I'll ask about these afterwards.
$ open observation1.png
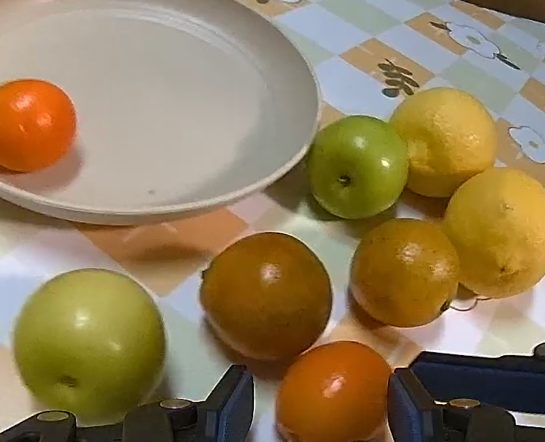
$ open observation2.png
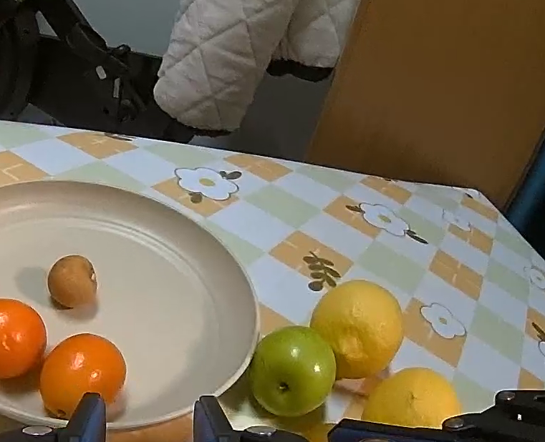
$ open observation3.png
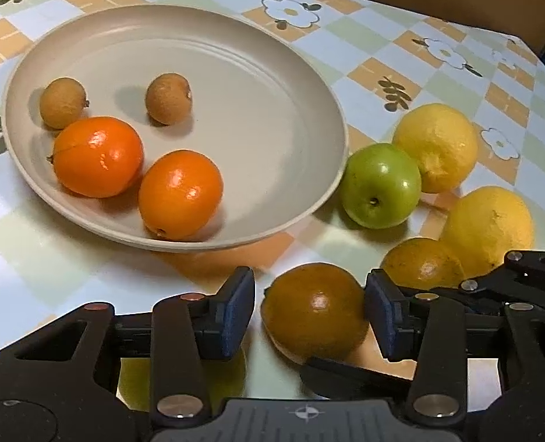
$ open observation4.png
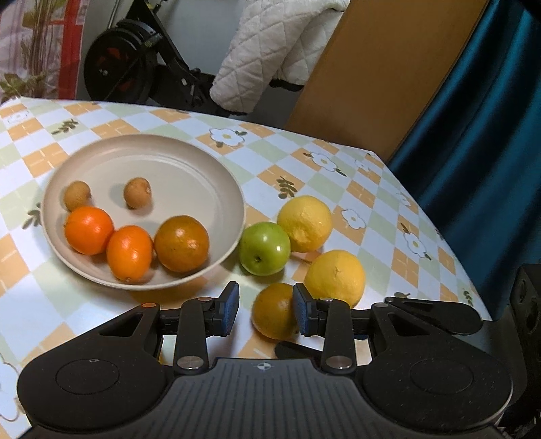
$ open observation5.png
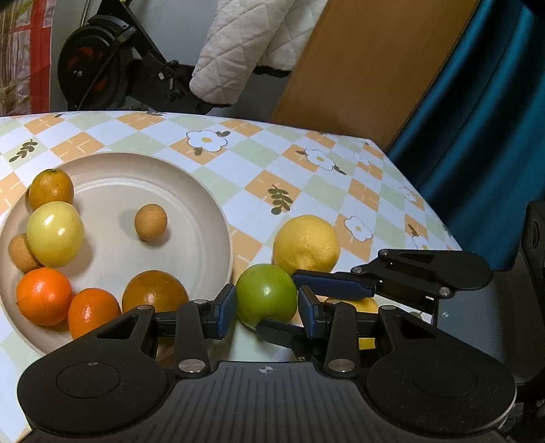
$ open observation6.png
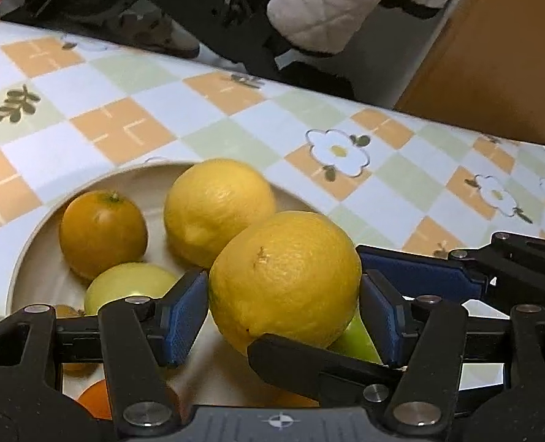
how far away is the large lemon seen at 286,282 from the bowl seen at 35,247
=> 4.8 inches
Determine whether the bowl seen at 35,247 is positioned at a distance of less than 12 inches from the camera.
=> yep
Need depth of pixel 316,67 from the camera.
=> 49.4 inches
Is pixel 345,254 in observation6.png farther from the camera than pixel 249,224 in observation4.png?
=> nope
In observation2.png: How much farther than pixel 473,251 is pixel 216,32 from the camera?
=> 10.6 inches
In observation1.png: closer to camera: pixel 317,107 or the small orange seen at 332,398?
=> the small orange seen at 332,398
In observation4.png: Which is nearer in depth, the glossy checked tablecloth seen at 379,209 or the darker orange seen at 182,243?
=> the darker orange
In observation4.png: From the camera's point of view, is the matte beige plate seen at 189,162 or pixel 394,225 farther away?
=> pixel 394,225
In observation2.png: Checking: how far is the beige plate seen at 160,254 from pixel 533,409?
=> 9.6 inches
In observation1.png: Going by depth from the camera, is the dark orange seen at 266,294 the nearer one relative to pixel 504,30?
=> yep
